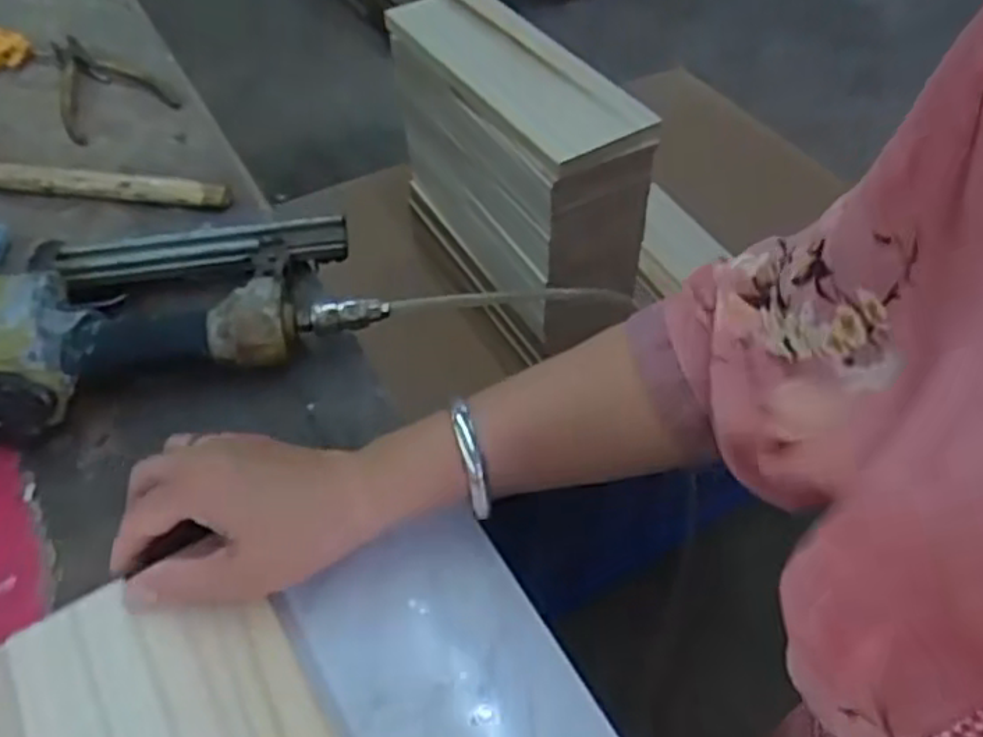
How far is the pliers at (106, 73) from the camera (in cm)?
76.2
